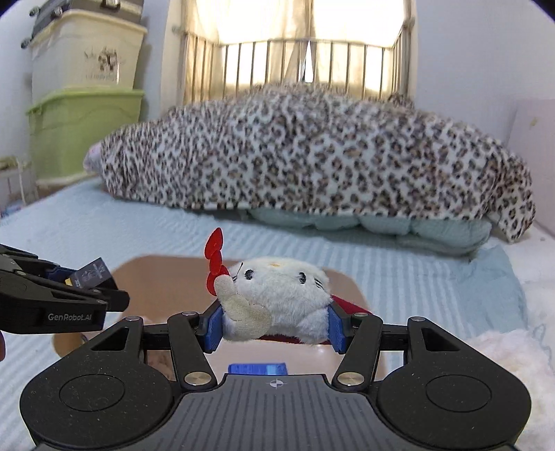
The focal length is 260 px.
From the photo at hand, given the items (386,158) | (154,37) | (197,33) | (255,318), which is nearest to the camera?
(255,318)

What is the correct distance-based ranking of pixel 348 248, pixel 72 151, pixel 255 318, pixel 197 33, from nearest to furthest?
pixel 255 318 → pixel 348 248 → pixel 72 151 → pixel 197 33

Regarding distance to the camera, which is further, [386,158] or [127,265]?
[386,158]

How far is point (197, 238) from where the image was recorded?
60.0 cm

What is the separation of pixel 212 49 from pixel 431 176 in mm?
1931

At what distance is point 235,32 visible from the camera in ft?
5.064

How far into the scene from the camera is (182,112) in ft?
2.531

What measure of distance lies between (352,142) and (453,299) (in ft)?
1.327

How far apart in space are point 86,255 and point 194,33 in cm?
173.3

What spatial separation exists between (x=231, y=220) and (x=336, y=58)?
1599 millimetres

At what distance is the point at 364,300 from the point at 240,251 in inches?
13.93

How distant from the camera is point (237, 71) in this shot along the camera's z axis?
67.19 inches

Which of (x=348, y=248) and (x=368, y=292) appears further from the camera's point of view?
(x=348, y=248)

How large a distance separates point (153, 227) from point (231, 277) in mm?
602

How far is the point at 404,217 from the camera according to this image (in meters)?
0.550

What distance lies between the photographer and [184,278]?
32.4 centimetres

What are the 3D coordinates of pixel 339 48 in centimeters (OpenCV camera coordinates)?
(45.0, -141.3, 144.5)

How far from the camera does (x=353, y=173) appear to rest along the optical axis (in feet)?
1.829

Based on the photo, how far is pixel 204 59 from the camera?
5.015 feet

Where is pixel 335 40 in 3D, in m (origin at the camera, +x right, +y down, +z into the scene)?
(0.425, -1.473, 1.426)

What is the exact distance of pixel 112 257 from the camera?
48.4cm

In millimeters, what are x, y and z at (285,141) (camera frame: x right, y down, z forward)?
(19, -244, 586)
